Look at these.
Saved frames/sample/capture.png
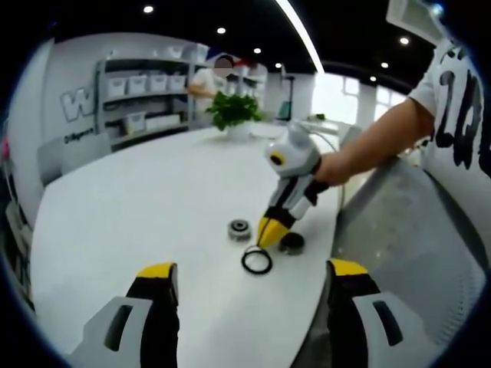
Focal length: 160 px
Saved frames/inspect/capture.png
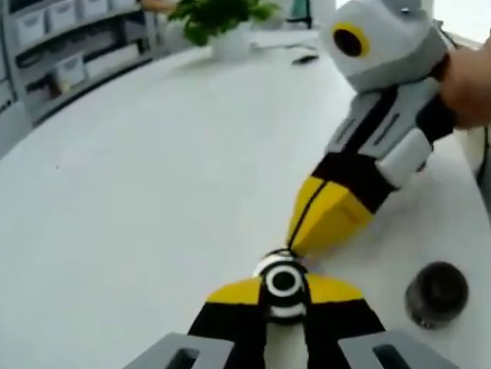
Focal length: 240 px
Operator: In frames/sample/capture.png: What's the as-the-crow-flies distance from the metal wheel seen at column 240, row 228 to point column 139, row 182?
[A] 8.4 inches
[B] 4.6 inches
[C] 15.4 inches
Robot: C
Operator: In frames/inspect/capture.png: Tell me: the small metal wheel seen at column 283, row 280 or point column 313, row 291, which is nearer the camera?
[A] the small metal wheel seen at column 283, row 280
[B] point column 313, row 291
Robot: B
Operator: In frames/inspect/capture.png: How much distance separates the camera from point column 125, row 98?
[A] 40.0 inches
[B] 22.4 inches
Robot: B
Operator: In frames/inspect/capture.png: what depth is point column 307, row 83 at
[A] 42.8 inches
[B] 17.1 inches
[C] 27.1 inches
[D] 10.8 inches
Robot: B
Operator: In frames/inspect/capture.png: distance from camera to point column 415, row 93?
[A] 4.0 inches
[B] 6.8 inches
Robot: A
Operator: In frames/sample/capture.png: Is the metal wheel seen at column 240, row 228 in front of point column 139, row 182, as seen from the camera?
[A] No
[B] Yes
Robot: B
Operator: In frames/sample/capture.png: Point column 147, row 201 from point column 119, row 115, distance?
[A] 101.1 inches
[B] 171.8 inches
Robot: A
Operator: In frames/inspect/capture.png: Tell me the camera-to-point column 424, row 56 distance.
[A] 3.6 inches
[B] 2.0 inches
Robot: A
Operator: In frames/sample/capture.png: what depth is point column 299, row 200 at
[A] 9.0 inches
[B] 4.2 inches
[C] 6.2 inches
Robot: A
